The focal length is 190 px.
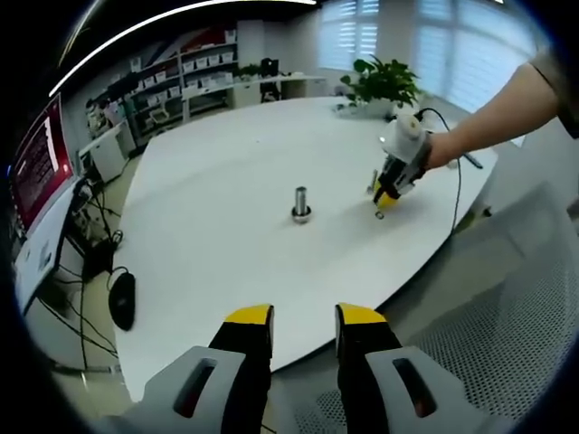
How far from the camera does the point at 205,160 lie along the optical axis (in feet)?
1.732

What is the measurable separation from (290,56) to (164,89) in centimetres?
338.1

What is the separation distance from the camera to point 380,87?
71.4cm

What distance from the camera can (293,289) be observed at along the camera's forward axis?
0.266 metres

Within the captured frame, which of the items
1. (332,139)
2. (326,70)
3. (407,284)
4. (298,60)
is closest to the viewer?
(407,284)

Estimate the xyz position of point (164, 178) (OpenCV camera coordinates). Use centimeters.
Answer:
(-42.5, -13.0, 47.4)

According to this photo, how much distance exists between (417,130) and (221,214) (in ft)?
1.249

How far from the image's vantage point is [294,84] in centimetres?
295.2

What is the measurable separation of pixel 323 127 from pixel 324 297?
25.74 inches

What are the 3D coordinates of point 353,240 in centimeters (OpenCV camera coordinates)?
(9.1, 3.6, 32.6)

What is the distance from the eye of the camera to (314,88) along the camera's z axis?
2.743 metres

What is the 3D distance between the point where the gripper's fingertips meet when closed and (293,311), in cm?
14.1

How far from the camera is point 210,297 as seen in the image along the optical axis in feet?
0.819

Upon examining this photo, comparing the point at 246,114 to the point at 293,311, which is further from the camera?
the point at 246,114

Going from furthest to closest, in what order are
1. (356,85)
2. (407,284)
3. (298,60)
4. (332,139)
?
(298,60), (356,85), (332,139), (407,284)

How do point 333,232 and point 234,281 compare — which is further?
point 333,232

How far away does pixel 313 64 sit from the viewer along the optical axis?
3179 millimetres

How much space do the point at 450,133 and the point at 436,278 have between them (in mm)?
260

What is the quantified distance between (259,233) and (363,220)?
0.651ft

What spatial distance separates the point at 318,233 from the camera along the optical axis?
0.337 m

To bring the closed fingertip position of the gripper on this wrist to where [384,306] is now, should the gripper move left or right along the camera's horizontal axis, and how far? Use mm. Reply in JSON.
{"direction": "right", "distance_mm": 125}

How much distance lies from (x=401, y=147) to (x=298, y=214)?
20.7 cm

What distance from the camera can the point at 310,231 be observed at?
34.2 cm

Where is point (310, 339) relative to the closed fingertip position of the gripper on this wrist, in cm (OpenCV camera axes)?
(1.5, 10.5, 9.2)

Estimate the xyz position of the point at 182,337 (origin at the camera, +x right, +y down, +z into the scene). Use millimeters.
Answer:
(-173, 171, 200)

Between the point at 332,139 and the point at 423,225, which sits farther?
the point at 332,139

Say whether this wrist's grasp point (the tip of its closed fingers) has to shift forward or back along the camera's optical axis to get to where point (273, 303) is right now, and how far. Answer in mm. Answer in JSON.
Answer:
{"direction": "forward", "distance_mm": 127}
